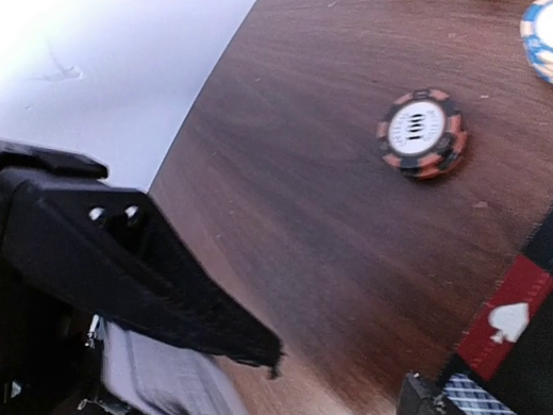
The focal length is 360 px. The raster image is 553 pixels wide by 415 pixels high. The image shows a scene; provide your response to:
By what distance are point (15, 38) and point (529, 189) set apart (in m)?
0.48

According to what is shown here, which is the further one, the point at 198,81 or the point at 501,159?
the point at 198,81

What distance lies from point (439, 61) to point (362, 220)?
90 millimetres

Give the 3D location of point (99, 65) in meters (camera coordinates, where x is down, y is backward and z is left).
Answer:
(-0.167, -0.370, 0.211)

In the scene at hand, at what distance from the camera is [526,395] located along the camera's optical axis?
3.43 inches

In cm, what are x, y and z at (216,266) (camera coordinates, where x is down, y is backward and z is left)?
(4.1, -24.6, 4.2)

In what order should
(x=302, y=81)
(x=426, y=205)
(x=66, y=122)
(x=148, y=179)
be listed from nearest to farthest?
(x=426, y=205)
(x=302, y=81)
(x=66, y=122)
(x=148, y=179)

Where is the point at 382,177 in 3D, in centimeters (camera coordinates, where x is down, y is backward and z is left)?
(-1.4, -16.6, -5.0)

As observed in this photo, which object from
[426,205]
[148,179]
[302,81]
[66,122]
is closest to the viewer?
[426,205]

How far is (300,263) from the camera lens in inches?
7.40

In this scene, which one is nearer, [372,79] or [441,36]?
[441,36]

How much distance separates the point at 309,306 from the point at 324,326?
14 millimetres

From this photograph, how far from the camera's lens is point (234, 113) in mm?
297

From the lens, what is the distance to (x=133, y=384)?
0.07m

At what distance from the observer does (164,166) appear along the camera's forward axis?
38.5cm

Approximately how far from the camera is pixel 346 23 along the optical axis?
22.4 cm

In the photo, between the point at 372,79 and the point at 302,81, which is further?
the point at 302,81

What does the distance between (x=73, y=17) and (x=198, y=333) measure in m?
0.41

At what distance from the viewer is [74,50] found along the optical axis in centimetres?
34.9

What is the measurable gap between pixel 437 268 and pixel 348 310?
46mm

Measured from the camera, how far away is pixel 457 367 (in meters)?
0.11

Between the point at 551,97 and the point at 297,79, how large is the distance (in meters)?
0.17

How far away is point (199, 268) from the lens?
4.54 inches
